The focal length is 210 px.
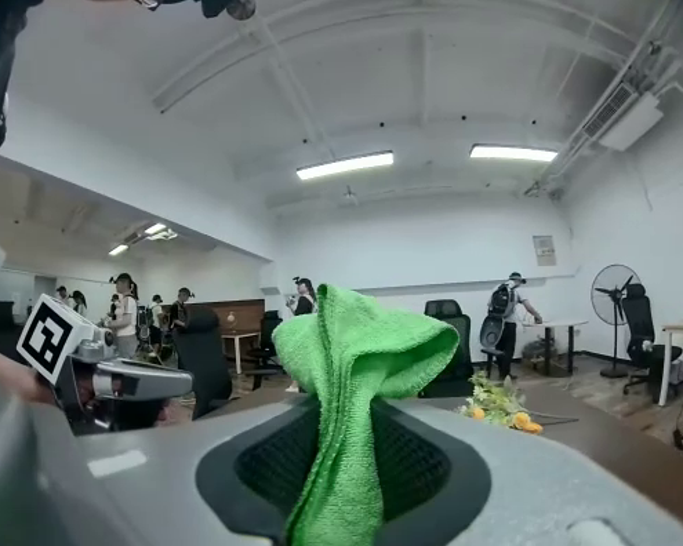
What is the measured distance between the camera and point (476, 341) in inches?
113.93

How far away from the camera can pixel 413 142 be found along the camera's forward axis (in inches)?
100.71

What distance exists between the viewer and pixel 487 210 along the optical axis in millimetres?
3131

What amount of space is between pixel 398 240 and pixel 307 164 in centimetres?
190.1

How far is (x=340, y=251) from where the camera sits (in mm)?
3716

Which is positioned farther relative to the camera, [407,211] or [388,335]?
[407,211]

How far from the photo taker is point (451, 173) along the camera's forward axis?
300.4 cm

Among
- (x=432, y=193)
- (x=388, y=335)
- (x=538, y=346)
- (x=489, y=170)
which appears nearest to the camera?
(x=388, y=335)

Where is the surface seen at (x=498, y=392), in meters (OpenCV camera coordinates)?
(0.424, 0.311, 0.420)

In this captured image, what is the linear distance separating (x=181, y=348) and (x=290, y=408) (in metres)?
1.30

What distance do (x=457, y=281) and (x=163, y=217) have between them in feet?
13.28

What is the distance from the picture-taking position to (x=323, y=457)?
0.259 feet

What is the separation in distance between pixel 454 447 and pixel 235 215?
3466 mm

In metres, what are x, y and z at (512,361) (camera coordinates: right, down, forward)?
(2.808, 1.395, 2.618)

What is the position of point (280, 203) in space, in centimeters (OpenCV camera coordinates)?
(-111.1, -129.2, 371.3)

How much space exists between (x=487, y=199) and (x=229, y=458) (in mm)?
4285

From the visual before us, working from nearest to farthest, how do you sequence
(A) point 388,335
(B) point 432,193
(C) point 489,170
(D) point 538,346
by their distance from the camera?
(A) point 388,335
(D) point 538,346
(C) point 489,170
(B) point 432,193

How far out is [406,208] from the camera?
3518 mm

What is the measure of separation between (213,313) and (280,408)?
1.53 meters

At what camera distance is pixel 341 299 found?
0.12 m

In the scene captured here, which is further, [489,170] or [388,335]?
[489,170]

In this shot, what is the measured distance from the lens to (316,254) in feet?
12.55

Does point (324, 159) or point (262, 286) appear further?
point (262, 286)
